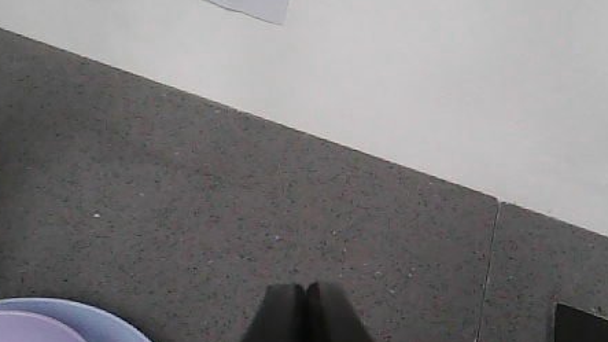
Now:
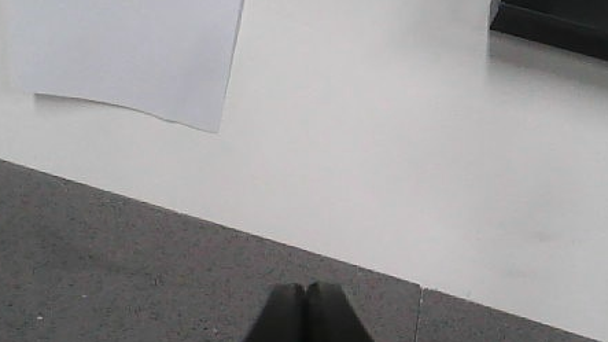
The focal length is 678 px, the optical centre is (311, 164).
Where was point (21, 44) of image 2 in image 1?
out of view
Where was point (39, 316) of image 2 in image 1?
[96, 214]
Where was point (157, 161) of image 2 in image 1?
[216, 53]
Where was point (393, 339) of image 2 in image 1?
[465, 255]
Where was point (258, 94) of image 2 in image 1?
out of view
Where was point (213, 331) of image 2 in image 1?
[274, 238]
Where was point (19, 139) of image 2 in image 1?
[72, 25]
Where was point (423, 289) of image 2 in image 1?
[500, 202]
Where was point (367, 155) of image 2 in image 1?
[450, 54]
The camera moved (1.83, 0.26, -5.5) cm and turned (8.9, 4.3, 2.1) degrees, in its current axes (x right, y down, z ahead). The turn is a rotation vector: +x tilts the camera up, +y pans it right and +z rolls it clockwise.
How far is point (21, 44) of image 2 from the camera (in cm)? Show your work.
In image 1: out of view, so can't triangulate
Estimated depth: about 63.5 cm
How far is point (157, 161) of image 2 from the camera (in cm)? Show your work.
In image 1: (216, 53)
Lens distortion: small
With the camera's turn undone = (216, 53) rotated by (-8.9, -4.3, -2.1) degrees = (163, 163)
Parallax in x = 163 - 157 = 6 px, too small to triangulate
Estimated depth: about 70.4 cm
